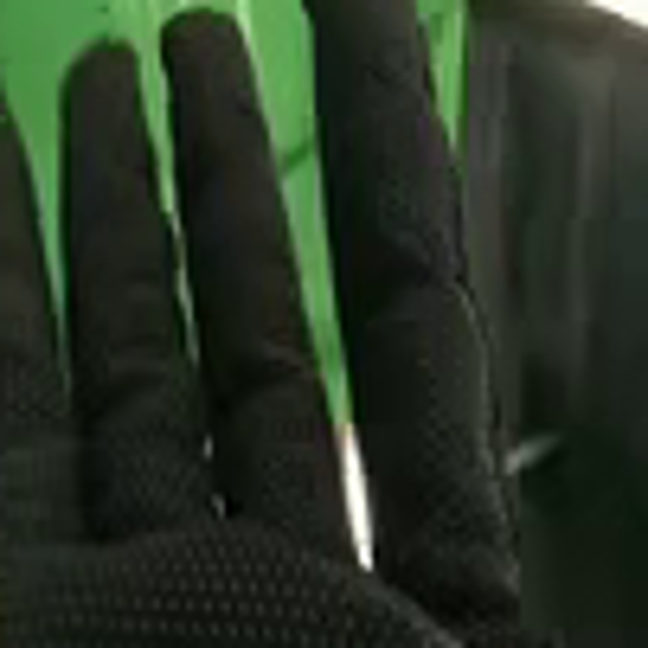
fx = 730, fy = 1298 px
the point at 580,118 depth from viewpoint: 189.8 centimetres
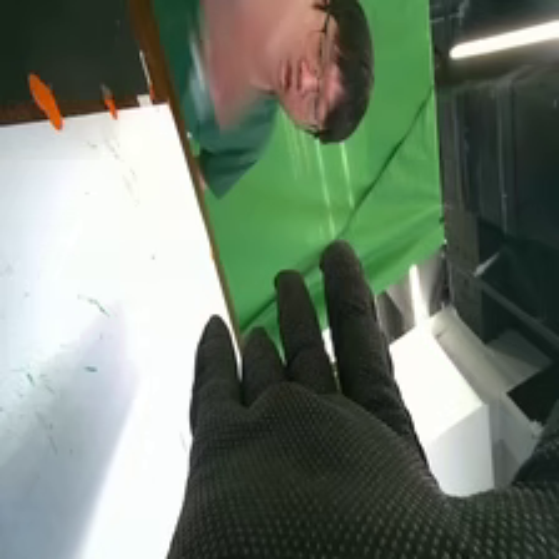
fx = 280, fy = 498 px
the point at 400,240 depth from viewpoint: 131.8 centimetres
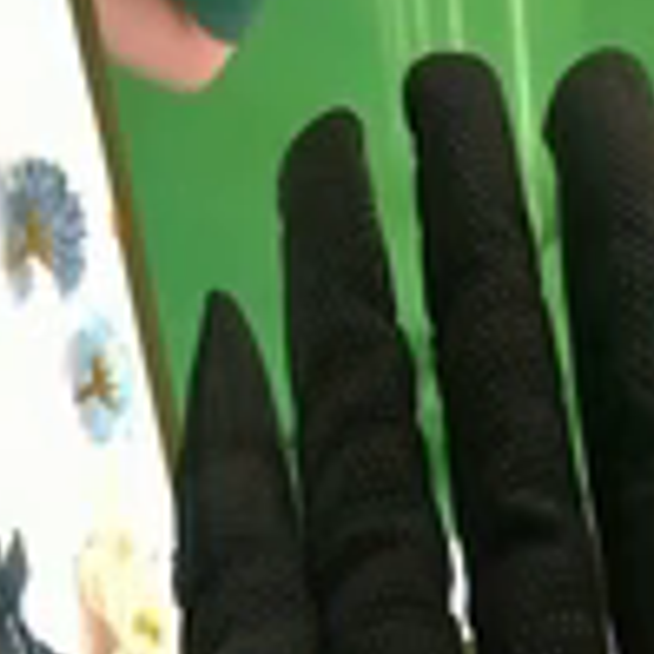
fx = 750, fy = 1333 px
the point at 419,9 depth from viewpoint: 114.7 centimetres
